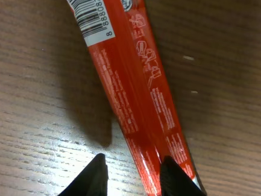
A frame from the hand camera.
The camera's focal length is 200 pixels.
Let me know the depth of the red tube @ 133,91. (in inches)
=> 3.4
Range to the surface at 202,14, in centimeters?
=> 9.0
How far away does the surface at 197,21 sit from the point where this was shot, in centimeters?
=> 9.1
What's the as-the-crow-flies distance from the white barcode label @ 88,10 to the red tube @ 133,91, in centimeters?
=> 3.8
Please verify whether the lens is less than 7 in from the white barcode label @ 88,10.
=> Yes
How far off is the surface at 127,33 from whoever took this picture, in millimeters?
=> 82
